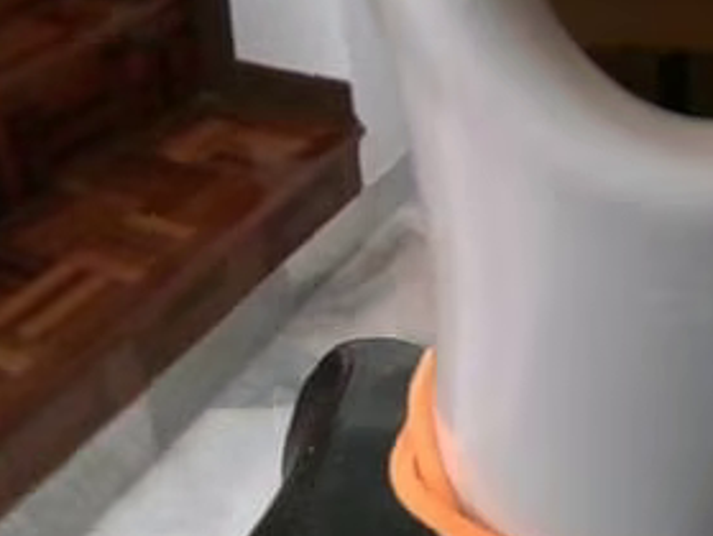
Input: What's the camera's distance to the surface at 670,353 in millimetres? No need to be exact. Return JSON.
Output: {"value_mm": 68}
Input: What's the distance to the surface at 696,259 from the camera position in millimetres? No need to be exact. Return JSON.
Output: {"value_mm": 63}
Input: For this image, determine the depth of the surface at 484,67. Give it in millimetres. No need to be exact. Return JSON.
Output: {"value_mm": 62}
Input: How far is the surface at 670,353 located from the surface at 647,417 in millimetres? No need to be exact. Return JSON.
Output: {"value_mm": 5}
